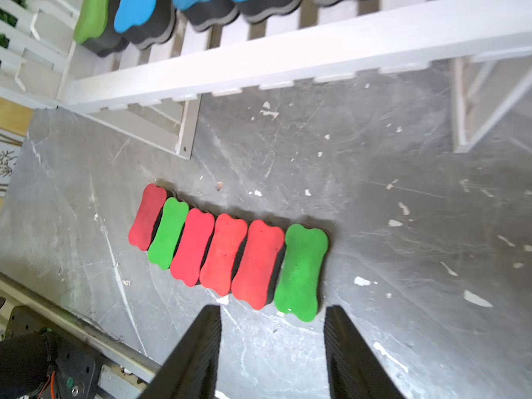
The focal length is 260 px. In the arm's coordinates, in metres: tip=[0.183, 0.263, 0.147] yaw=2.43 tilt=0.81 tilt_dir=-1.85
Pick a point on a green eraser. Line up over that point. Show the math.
Green eraser: pixel (301, 270)
Going straight down, the gripper lands at: (338, 275)
Offset right in the image ≈ -0.028 m
Offset up in the image ≈ 0.003 m
Image right, in the arm's axes = (cos(yaw), sin(yaw)) = (cos(2.43), sin(2.43)) = (-0.757, 0.653)
Image up, in the arm's axes = (-sin(yaw), cos(yaw)) = (-0.653, -0.757)
Move = offset right × image right + offset up × image up = -0.028 × (-0.757, 0.653) + 0.003 × (-0.653, -0.757) = (0.019, -0.021) m
Goal = tip + move = (0.183, 0.263) + (0.019, -0.021) = (0.202, 0.242) m
Length of the move = √(0.019² + (-0.021)²) = 0.028 m
Lined up before moving (within 0.02 m)? 0.028 ≥ 0.02, so no
